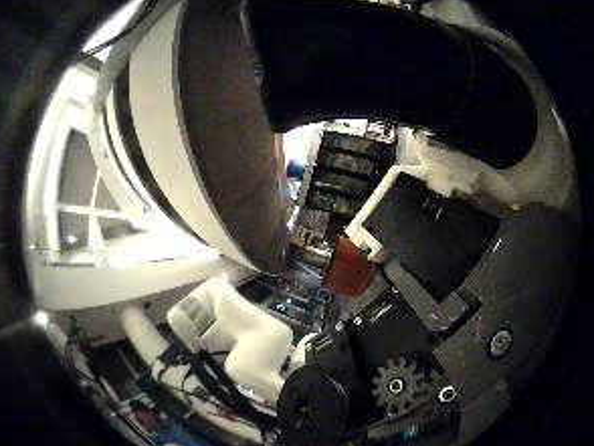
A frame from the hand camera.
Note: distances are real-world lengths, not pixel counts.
1. What's the spatial distance between the spot at pixel x=358, y=182 and the spot at pixel x=231, y=295? Roughly is fine. Tell me briefly.
approx 3.6 meters
2. distance camera the spot at pixel x=265, y=202
Roughly is fine. Tell me briefly.
Close to 3.0 meters.
3. Find the depth of the spot at pixel x=221, y=287. Roughly is fine. Tell me briefly.
I'd estimate 0.3 meters.
4. is the spot at pixel x=287, y=352 nearer to camera compared to the spot at pixel x=358, y=150
Yes or no?
yes
5. Let me know the depth of the spot at pixel x=358, y=182. Roughly is fine. Tell me briefly.
3.4 meters, roughly.
6. Estimate the distance between the camera and the spot at pixel x=346, y=253. Roughly is fine. Tell me briefly.
Close to 2.5 meters.
